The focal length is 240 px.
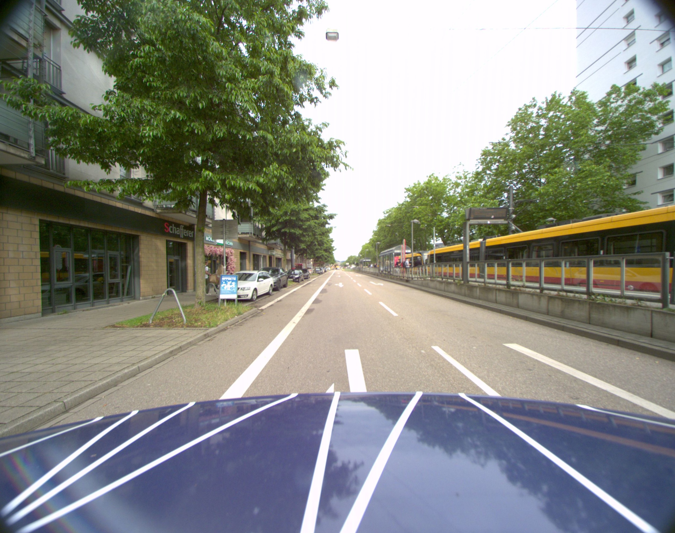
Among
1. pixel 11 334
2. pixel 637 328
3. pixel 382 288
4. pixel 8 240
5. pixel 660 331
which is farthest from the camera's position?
pixel 382 288

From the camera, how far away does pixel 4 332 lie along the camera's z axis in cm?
617

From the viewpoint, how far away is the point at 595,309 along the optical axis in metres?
4.93

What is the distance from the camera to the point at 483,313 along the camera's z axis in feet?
26.0

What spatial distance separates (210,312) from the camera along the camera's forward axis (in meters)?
7.99

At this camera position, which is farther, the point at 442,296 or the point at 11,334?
the point at 442,296

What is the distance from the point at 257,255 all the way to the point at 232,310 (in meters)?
20.4

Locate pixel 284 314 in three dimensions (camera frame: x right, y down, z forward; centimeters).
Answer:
(-201, 179, 902)

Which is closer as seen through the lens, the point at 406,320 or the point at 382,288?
the point at 406,320

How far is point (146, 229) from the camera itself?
11243 millimetres

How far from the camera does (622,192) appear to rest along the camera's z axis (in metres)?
29.3

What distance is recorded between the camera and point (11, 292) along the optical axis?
6636 millimetres

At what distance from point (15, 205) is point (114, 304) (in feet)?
15.5

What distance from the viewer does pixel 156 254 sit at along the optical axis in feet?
39.2

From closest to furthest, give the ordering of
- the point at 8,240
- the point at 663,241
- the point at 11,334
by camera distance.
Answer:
1. the point at 11,334
2. the point at 8,240
3. the point at 663,241

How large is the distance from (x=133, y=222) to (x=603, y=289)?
20.2 meters

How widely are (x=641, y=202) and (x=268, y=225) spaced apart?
135 feet

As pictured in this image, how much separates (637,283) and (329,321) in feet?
37.8

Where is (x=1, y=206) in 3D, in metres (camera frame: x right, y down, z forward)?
(-8.80, -1.56, 6.38)

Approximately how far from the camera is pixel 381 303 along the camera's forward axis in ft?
34.8

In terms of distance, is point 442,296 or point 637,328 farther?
point 442,296

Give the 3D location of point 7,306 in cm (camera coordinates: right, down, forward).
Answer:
(-894, 108, 653)

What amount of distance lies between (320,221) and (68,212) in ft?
51.1
